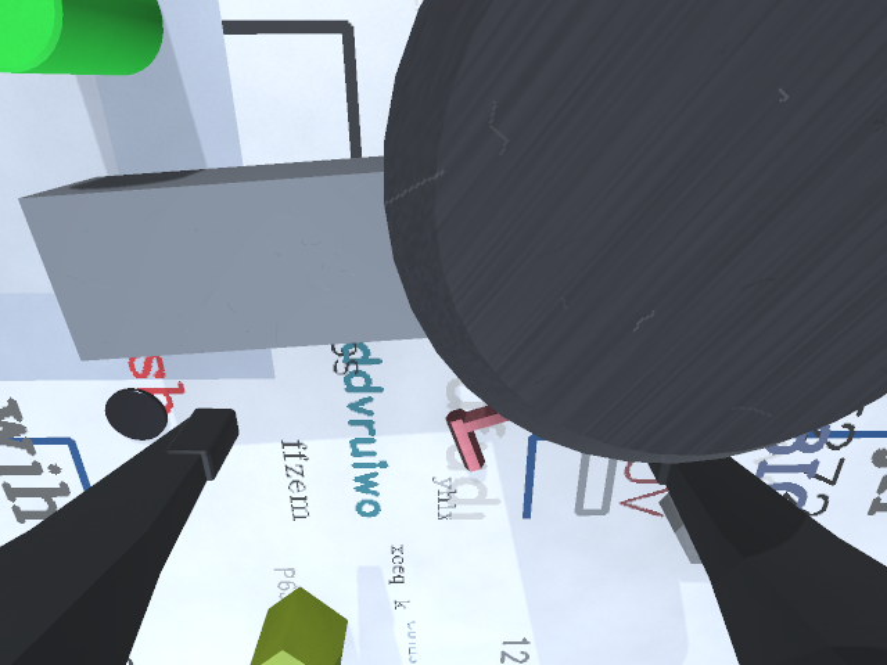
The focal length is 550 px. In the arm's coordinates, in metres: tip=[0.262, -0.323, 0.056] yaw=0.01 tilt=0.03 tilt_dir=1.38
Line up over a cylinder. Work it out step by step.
Cylinder: pixel (79, 36)
Spot straight below the gripper: (437, 302)
Offset right in the picture ≈ -0.079 m
Offset up in the picture ≈ 0.076 m
Picture right, in the arm's axes = (cos(yaw), sin(yaw)) = (cos(0.01), sin(0.01)) = (1.000, 0.010)
Picture up, in the arm's axes = (-sin(yaw), cos(yaw)) = (-0.010, 1.000)
Move = offset right · picture right + offset up · picture up = -0.079 · (1.000, 0.010) + 0.076 · (-0.010, 1.000) = (-0.080, 0.075) m
Goal = tip + move = (0.262, -0.323) + (-0.080, 0.075) = (0.182, -0.248) m
Length of the move = √((-0.080)² + 0.075²) = 0.110 m
Lined up to begin with (within 0.02 m)? 0.110 ≥ 0.02, so no
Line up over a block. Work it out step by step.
Block: pixel (223, 259)
Spot straight below the gripper: (437, 302)
Offset right in the picture ≈ -0.057 m
Offset up in the picture ≈ 0.025 m
Picture right, in the arm's axes = (cos(yaw), sin(yaw)) = (cos(0.01), sin(0.01)) = (1.000, 0.010)
Picture up, in the arm's axes = (-sin(yaw), cos(yaw)) = (-0.010, 1.000)
Move = offset right · picture right + offset up · picture up = -0.057 · (1.000, 0.010) + 0.025 · (-0.010, 1.000) = (-0.057, 0.024) m
Goal = tip + move = (0.262, -0.323) + (-0.057, 0.024) = (0.205, -0.299) m
Length of the move = √((-0.057)² + 0.024²) = 0.062 m
Lined up to begin with (within 0.02 m)? 0.062 ≥ 0.02, so no
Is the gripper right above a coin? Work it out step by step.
Coin: pixel (136, 413)
Spot straight below the gripper: (437, 302)
Offset right in the picture ≈ -0.110 m
Offset up in the picture ≈ -0.045 m
Picture right, in the arm's axes = (cos(yaw), sin(yaw)) = (cos(0.01), sin(0.01)) = (1.000, 0.010)
Picture up, in the arm's axes = (-sin(yaw), cos(yaw)) = (-0.010, 1.000)
Move = offset right · picture right + offset up · picture up = -0.110 · (1.000, 0.010) + (-0.045) · (-0.010, 1.000) = (-0.110, -0.046) m
Goal = tip + move = (0.262, -0.323) + (-0.110, -0.046) = (0.152, -0.369) m
Length of the move = √((-0.110)² + (-0.046)²) = 0.119 m
Lined up (within 0.02 m)? 0.119 ≥ 0.02, so no
